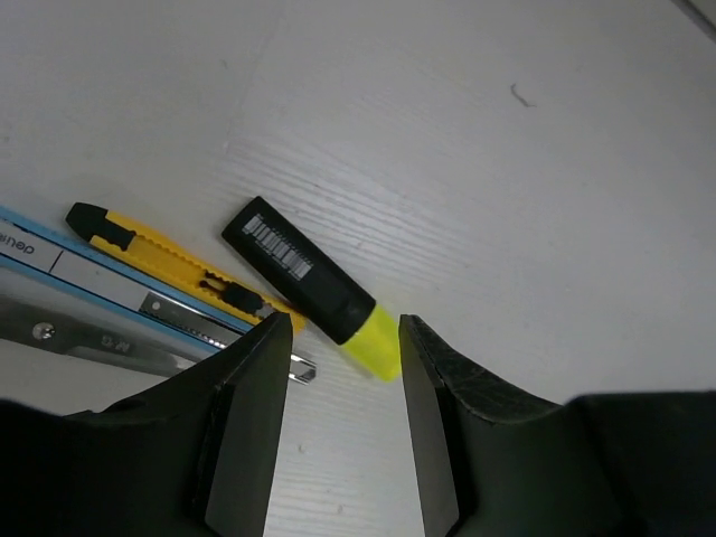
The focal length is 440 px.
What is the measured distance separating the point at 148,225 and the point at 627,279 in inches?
11.46

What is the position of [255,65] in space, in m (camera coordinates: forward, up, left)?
(0.188, 0.091, 0.046)

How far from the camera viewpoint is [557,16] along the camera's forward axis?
0.831ft

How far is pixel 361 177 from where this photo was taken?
0.695 ft

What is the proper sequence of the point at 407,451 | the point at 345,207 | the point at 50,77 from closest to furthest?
the point at 50,77 → the point at 345,207 → the point at 407,451

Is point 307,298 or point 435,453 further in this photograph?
point 307,298

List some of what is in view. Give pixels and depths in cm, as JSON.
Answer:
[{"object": "blue-and-white strip", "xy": [55, 263], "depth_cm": 15.6}, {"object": "yellow utility knife", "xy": [184, 273], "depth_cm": 17.8}]

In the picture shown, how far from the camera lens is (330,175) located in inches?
8.09

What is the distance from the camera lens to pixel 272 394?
0.384 feet

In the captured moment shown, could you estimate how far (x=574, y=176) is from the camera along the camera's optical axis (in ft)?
0.876

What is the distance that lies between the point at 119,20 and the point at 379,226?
0.136 metres

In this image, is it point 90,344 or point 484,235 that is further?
point 484,235

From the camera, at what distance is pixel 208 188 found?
0.184 m

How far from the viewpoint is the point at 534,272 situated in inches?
10.23

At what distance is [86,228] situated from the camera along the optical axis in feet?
0.525

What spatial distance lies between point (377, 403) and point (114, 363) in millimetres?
122

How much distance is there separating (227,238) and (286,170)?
1.65 inches

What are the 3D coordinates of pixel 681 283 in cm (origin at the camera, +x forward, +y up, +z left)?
(31.7, -0.6, -23.5)
